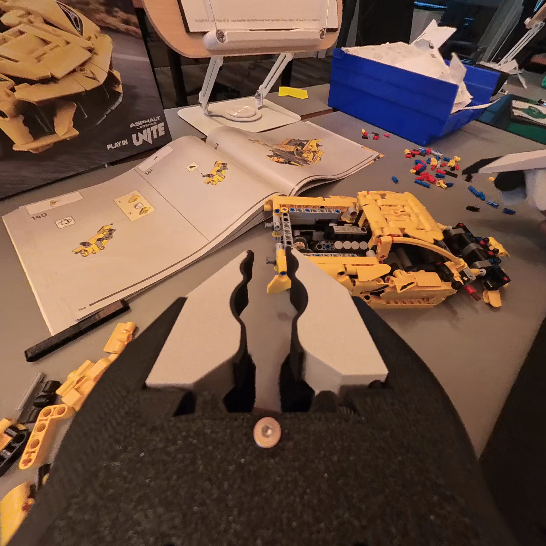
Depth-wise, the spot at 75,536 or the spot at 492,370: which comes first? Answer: spot at 75,536
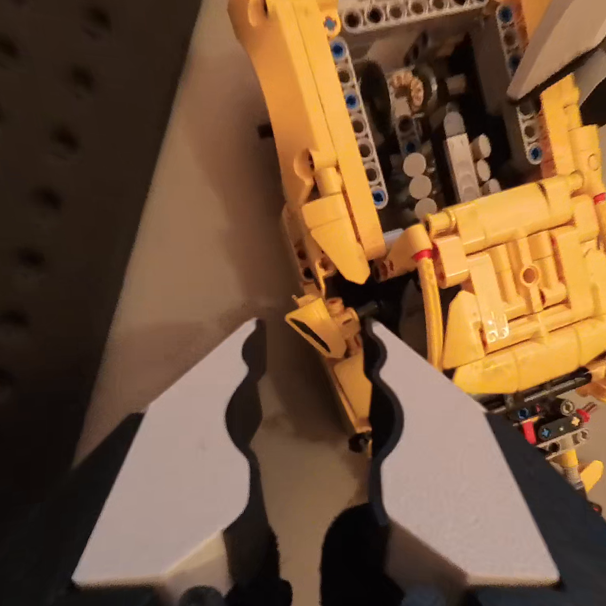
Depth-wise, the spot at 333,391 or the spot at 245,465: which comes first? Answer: spot at 245,465
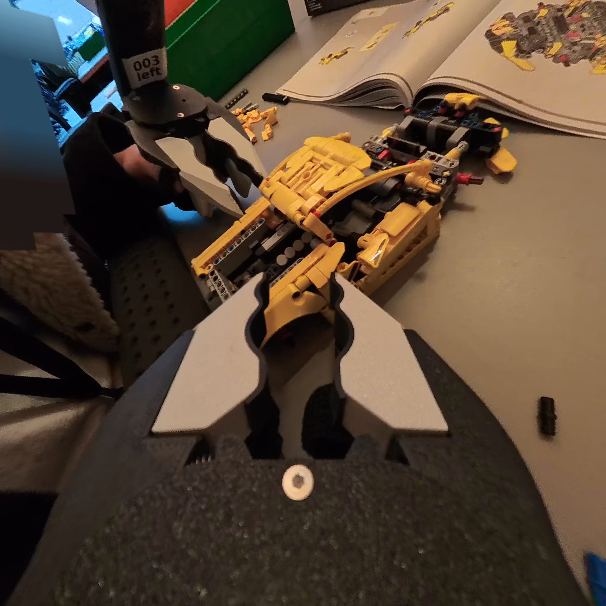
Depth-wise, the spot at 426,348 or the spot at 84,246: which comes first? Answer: spot at 426,348
